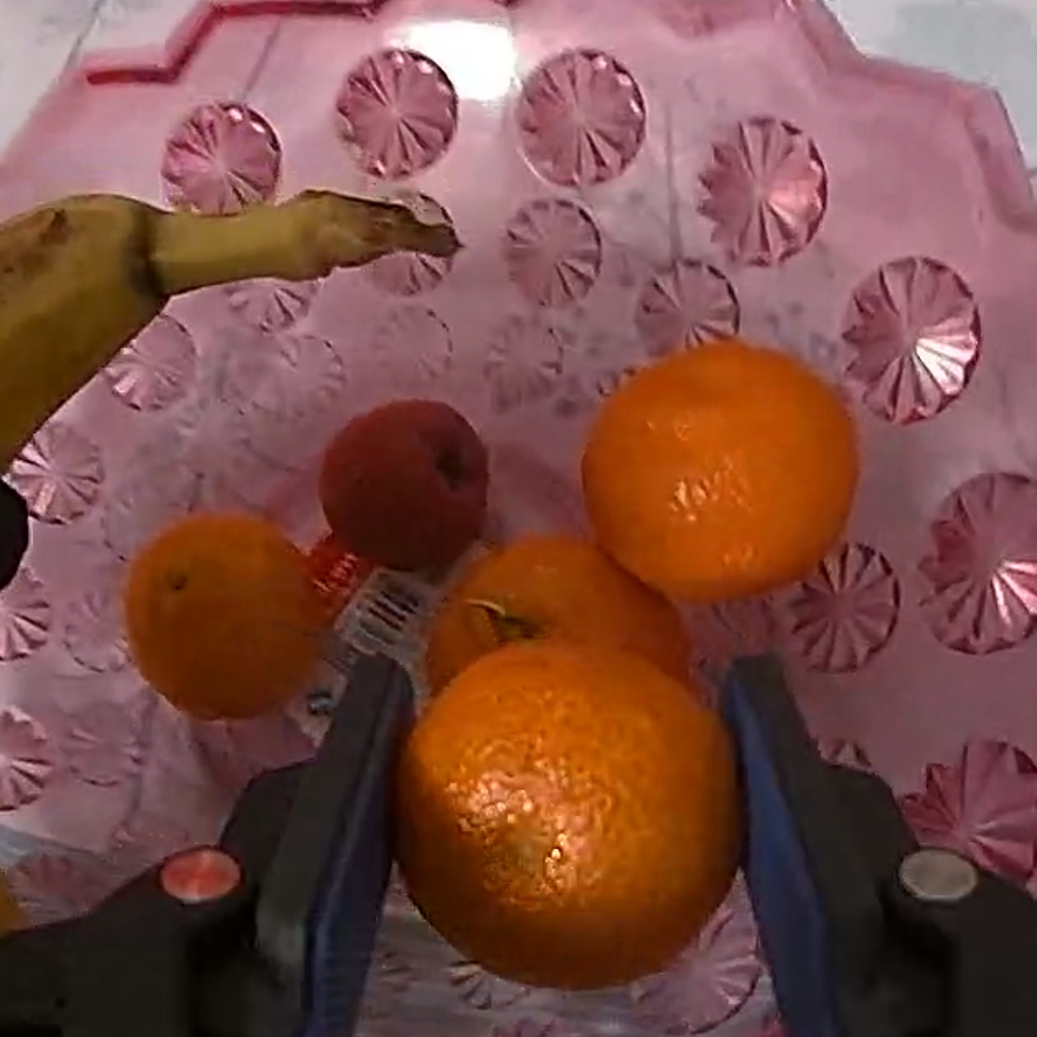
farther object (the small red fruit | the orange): the small red fruit
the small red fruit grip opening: 34 millimeters
